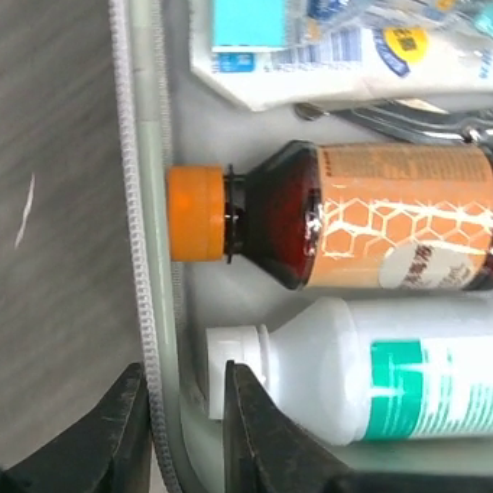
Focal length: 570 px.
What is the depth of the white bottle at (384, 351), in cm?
16.9
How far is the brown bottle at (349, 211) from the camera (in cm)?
16.1
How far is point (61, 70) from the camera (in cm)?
19.1
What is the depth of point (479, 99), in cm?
17.4
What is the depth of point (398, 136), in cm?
17.9
